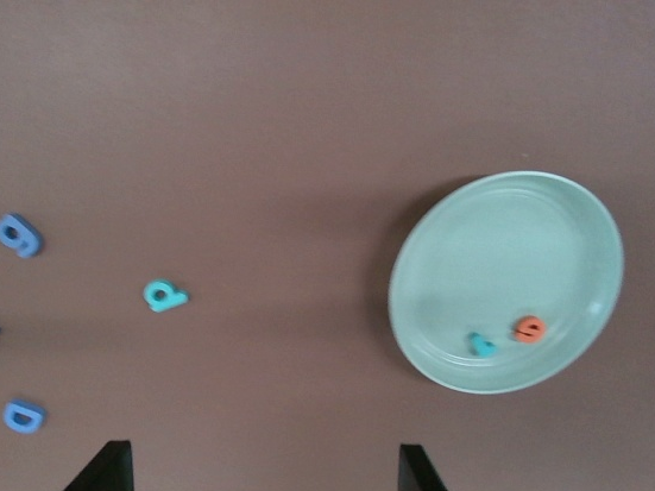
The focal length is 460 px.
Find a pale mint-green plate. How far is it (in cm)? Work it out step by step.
Position in the image: (520, 244)
Opposite edges: (418, 370), (592, 196)
Size in pixels = sqrt((592 - 418)^2 + (370 - 196)^2) = 246 px
Real size ≈ 19.7 cm
Depth = focal length * real size / size in pixels = 460 * 19.7 / 246 = 36.8 cm
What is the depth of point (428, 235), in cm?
38.1
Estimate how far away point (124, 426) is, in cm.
44.2
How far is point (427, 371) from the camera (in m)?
0.408
